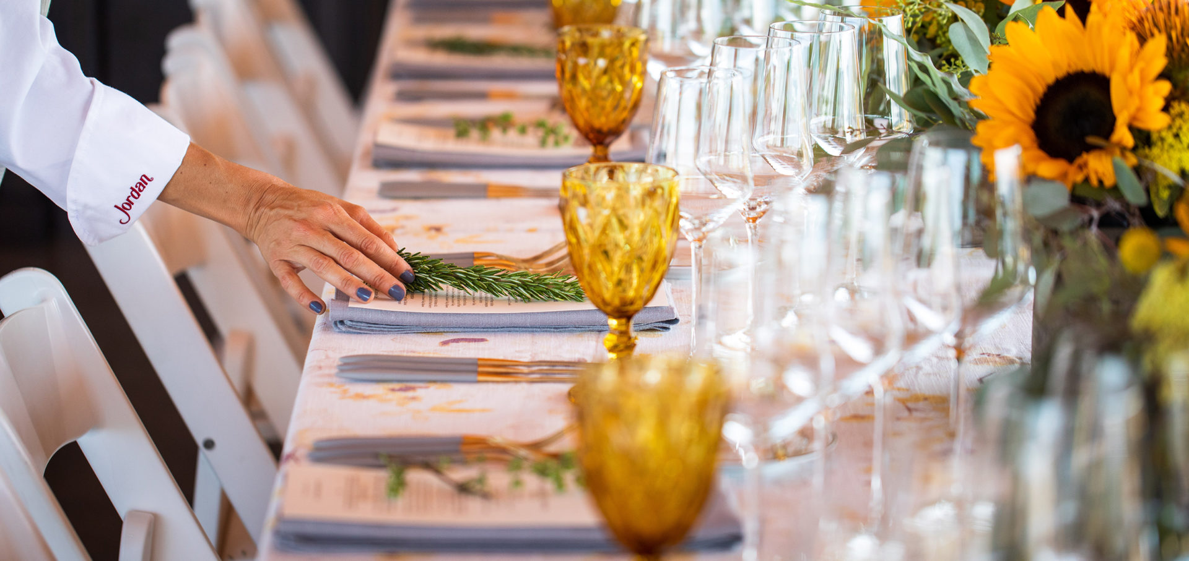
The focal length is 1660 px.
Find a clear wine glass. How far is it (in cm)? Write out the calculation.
Position in the image: (863, 314)
Edges: (856, 167), (867, 542)
Span in the image = sqrt((867 - 856)^2 + (542 - 167)^2) = 375 px
True span ≈ 21.6 cm
Depth = focal length * true span / span in the image = 1660 * 21.6 / 375 = 95.6 cm
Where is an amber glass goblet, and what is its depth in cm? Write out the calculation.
Position in the image: (621, 239)
Edges: (618, 163), (621, 355)
Span in the image = sqrt((621 - 618)^2 + (355 - 163)^2) = 192 px
True span ≈ 12.1 cm
Depth = focal length * true span / span in the image = 1660 * 12.1 / 192 = 104.6 cm
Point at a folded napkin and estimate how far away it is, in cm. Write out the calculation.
Position in the image: (456, 517)
Edges: (281, 506), (741, 531)
Span in the image = sqrt((741 - 281)^2 + (531 - 506)^2) = 461 px
True span ≈ 26.1 cm
Depth = focal length * true span / span in the image = 1660 * 26.1 / 461 = 94.0 cm
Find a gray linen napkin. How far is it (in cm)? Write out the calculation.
Position in the image: (491, 539)
Edges: (274, 542), (741, 531)
Span in the image = sqrt((741 - 274)^2 + (542 - 531)^2) = 467 px
True span ≈ 26.3 cm
Depth = focal length * true span / span in the image = 1660 * 26.3 / 467 = 93.5 cm
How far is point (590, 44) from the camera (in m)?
1.49
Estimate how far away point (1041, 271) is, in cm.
101.3
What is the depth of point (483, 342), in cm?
121.4
